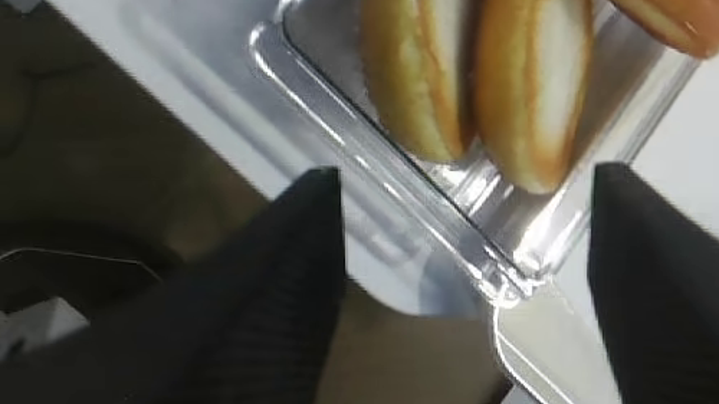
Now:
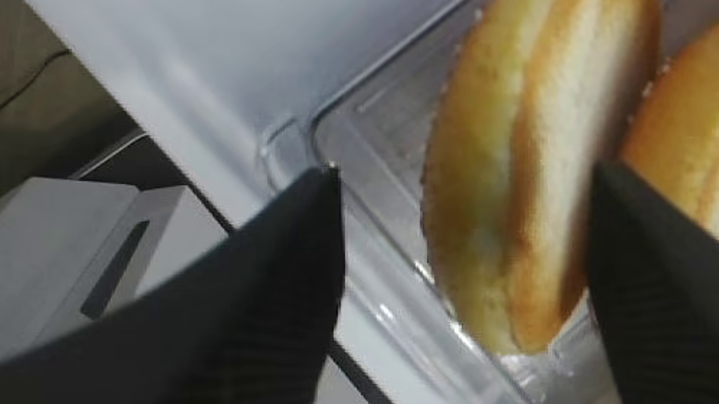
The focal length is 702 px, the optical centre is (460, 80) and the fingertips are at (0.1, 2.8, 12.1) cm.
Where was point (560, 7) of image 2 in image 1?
out of view
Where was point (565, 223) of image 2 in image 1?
[454, 59]
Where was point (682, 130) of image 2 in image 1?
out of view
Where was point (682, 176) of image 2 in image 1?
[516, 13]
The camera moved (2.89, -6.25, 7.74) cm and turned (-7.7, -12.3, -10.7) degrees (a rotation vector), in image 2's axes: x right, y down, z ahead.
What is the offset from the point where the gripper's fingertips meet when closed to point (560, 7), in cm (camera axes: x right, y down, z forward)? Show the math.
In image 1: out of view, so can't triangulate
Estimated depth: about 13.1 cm
Right of the camera = (x - centre x) * depth / focal length = (560 - 460) * 13.1 / 702 = 1.9 cm
Down from the camera = (y - centre y) * depth / focal length = (7 - 80) * 13.1 / 702 = -1.4 cm
Offset = (right, down, depth) - fingertips = (1.9, -1.4, 13.1) - (0.1, 2.8, 12.1) = (1.8, -4.2, 1.0) cm
Would the fingertips close on that exact spot? no
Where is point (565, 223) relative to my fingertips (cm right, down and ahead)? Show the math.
In image 1: (454, 59)
Lens distortion: small
Corrected for the turn = (454, 59) rotated by (7.7, 12.3, 10.7) degrees = (620, -24)
Disparity in y = -24 - 223 = -247 px
Pixels from centre = -24 - 80 = -104 px
Depth = (focal length * move down - pixels from centre * move ahead) / disparity = (702 * (-6.25) - (-104) * 7.74) / (-247) = (-4387.5 - (-804.96)) / (-247) = -3582.54 / (-247) = 14.5 cm
Right of the camera = (x - centre x) * depth / focal length = (565 - 460) * 14.5 / 702 = 2.2 cm
Down from the camera = (y - centre y) * depth / focal length = (223 - 80) * 14.5 / 702 = 3.0 cm
Offset = (right, down, depth) - fingertips = (2.2, 3.0, 14.5) - (0.1, 2.8, 12.1) = (2.1, 0.2, 2.4) cm
Would the fingertips close on that exact spot? no
